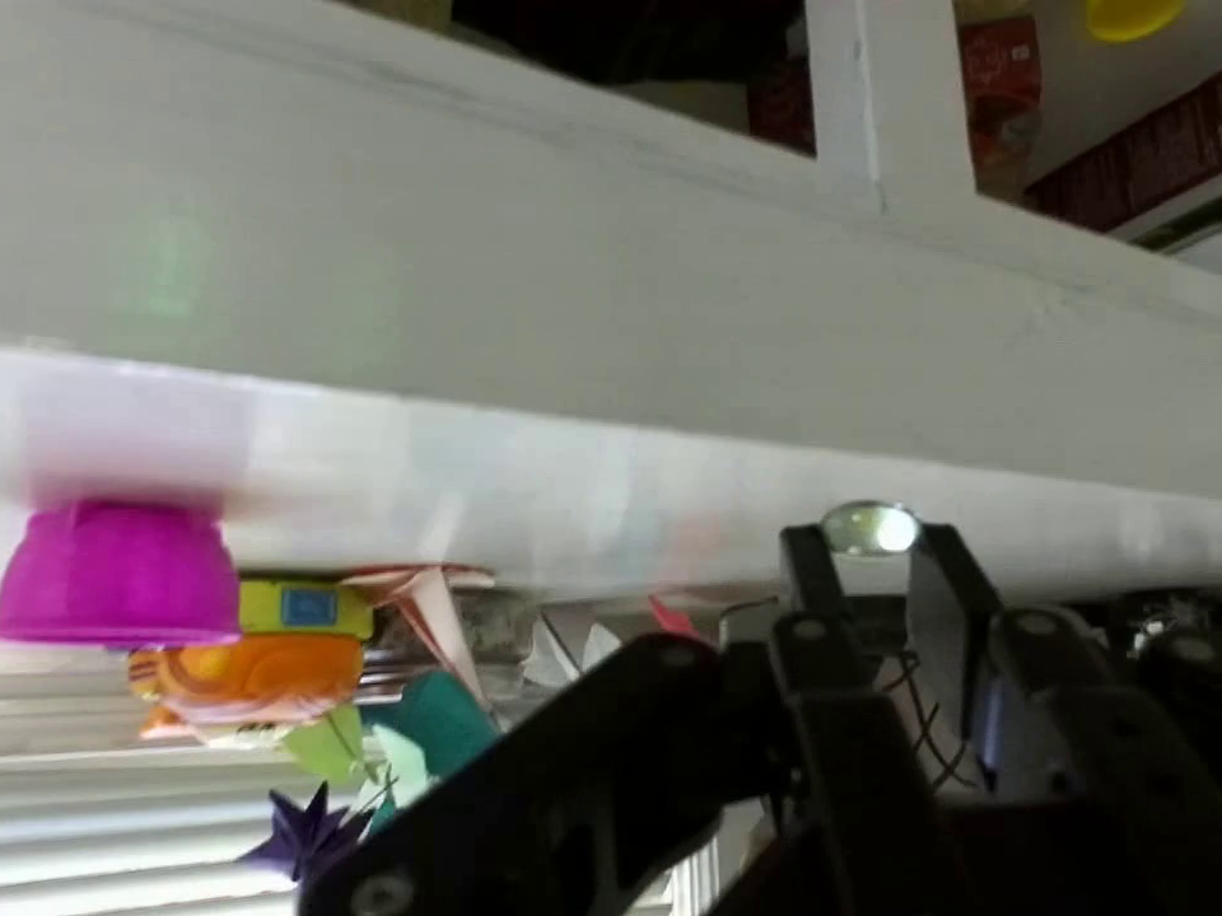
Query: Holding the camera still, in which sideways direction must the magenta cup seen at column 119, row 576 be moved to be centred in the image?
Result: Right.
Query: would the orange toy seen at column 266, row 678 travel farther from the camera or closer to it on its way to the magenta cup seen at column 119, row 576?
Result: Closer.
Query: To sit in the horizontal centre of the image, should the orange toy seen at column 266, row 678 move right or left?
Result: Right.
